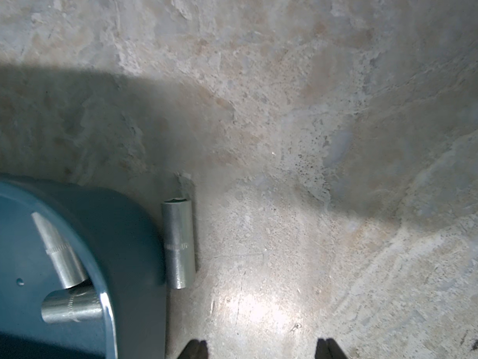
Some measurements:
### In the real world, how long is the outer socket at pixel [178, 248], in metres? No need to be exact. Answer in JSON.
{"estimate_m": 0.05}

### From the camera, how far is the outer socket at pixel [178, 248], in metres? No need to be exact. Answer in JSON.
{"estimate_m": 0.14}

